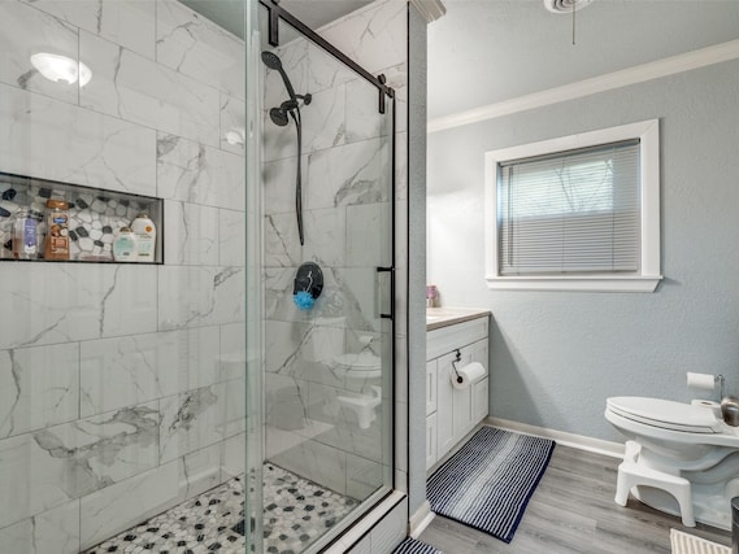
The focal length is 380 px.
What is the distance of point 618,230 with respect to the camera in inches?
96.0

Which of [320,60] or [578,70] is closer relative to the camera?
[320,60]

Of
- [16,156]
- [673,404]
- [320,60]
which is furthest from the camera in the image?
[673,404]

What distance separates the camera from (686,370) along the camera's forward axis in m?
2.23

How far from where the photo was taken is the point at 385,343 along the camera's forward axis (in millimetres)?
1672

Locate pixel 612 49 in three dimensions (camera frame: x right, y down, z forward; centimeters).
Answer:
(133, -125, 214)

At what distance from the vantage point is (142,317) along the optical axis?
1.63 metres

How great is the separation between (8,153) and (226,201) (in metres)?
0.79

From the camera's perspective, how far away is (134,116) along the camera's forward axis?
5.20ft

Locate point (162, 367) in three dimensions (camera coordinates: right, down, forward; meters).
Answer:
(-0.92, 0.40, 1.70)

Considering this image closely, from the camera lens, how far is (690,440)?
1752mm

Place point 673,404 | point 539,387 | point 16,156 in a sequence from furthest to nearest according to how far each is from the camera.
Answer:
point 539,387
point 673,404
point 16,156

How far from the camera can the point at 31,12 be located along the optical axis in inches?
50.3

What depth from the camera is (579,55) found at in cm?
219

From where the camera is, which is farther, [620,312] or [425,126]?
[620,312]

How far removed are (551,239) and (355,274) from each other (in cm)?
166

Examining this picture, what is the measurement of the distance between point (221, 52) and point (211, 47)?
80 millimetres

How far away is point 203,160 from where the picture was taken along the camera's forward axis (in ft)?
5.93

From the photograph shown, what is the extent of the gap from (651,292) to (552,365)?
0.73 m

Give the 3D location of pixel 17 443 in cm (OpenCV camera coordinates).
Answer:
(-119, 56, 128)

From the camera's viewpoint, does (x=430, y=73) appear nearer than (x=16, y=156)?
No

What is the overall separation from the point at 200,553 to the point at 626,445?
7.40 ft

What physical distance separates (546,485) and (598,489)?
0.84 ft
